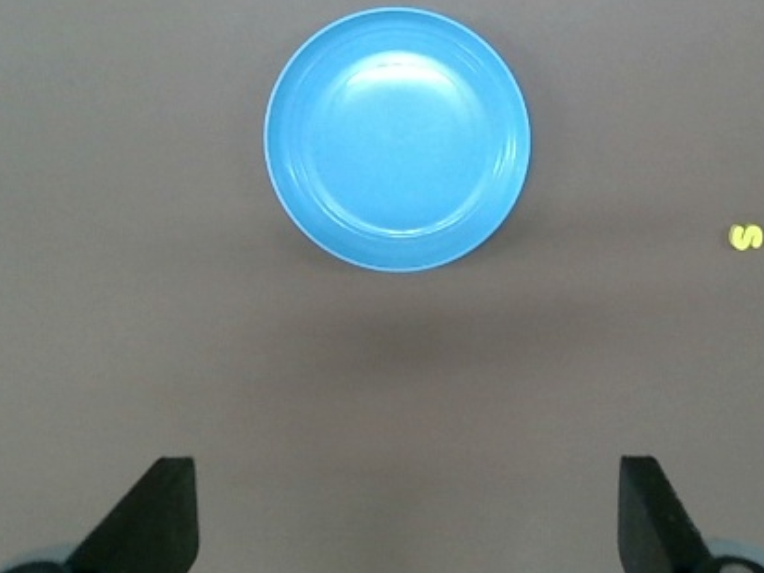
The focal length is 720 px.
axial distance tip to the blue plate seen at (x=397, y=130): 40 centimetres
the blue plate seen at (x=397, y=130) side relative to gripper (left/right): left
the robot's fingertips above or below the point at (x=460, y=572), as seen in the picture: above
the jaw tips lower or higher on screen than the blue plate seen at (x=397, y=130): lower
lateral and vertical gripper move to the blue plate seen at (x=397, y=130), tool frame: 3 centimetres to the left, 8 centimetres up
